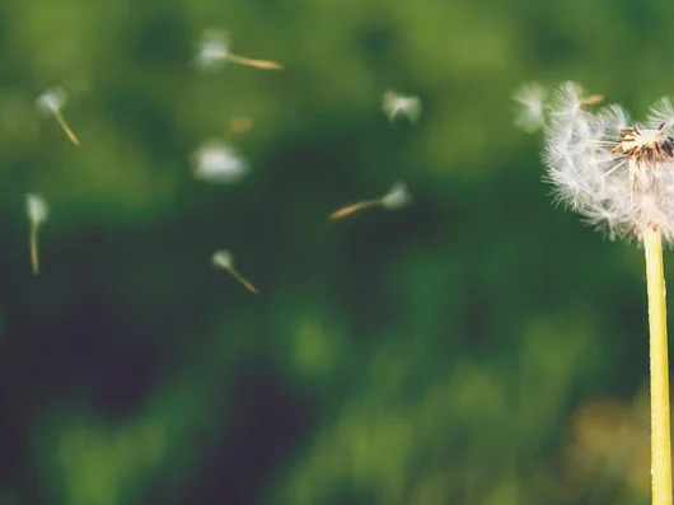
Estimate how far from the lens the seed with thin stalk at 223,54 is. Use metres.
0.324m from the camera.

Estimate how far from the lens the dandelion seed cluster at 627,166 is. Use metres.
0.267m from the camera.

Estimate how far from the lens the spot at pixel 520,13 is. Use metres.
0.334m from the camera.

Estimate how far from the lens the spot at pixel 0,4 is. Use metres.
0.322m from the camera.

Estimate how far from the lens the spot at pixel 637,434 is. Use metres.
0.313m from the camera.

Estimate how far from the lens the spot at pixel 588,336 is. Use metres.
0.318m from the camera.

